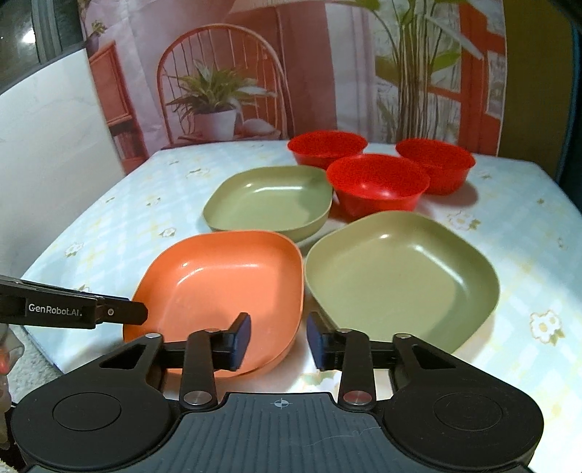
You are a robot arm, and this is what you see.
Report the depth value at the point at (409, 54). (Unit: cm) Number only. 39.3
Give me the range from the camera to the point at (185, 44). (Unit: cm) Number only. 52.2
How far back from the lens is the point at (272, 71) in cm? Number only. 52.9
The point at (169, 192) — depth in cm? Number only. 43.6
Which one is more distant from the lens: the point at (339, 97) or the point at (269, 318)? point at (339, 97)
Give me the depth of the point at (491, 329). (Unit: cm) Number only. 17.0
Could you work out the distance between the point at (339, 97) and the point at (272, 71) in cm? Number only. 16.8
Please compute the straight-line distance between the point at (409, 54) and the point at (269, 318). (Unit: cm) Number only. 56.4
